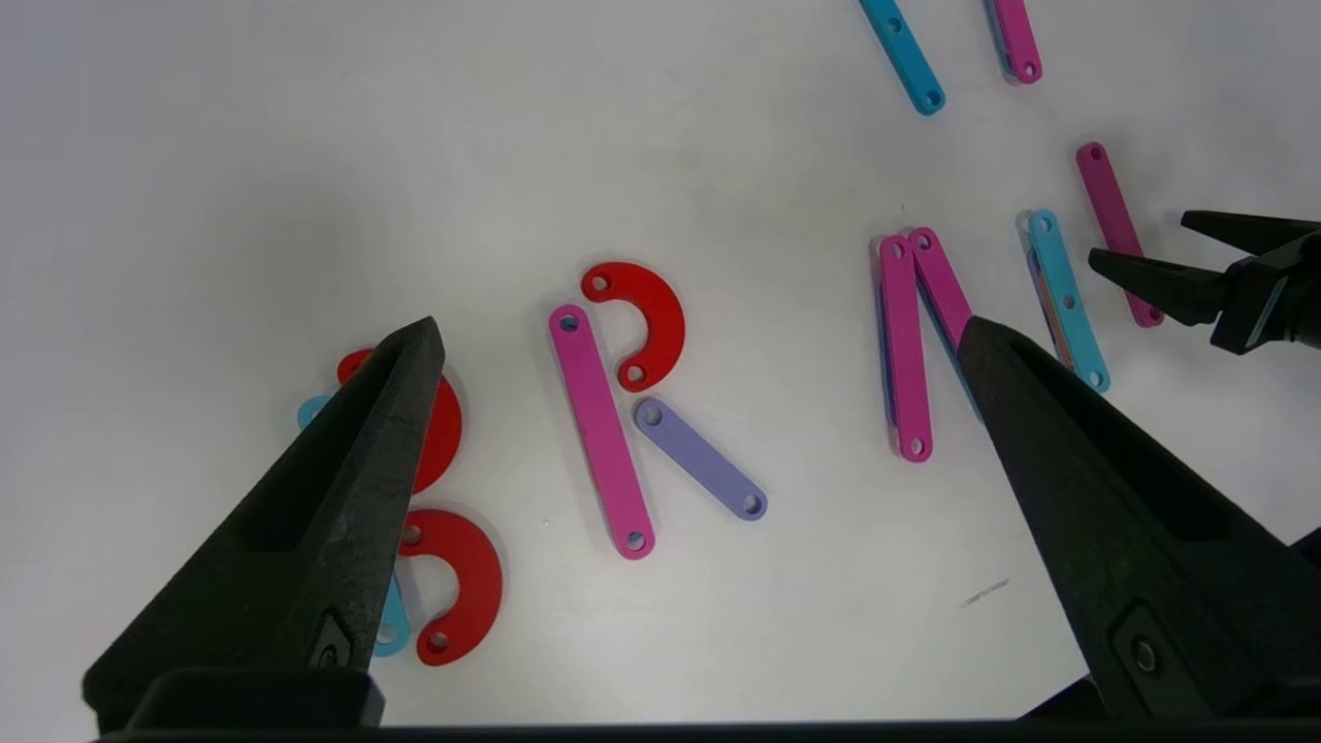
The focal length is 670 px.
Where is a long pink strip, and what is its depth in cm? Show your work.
Pixel: (905, 369)
Endpoints: (892, 235), (914, 461)
Span in pixels = √((914 - 892)² + (461 - 235)²) = 227 px
True span ≈ 13.0 cm
Depth = focal length × true span / span in pixels = 670 × 13.0 / 227 = 38.4 cm
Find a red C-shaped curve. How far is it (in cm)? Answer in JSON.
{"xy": [616, 280], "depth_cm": 34.8}
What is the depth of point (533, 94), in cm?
35.4
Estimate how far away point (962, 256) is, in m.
0.407
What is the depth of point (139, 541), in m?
0.287
